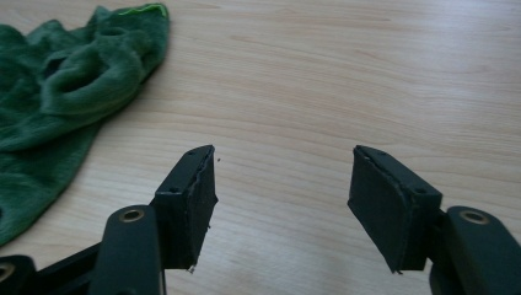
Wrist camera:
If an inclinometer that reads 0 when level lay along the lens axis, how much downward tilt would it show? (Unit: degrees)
53°
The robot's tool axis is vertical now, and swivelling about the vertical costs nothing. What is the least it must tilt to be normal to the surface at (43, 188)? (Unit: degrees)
17°
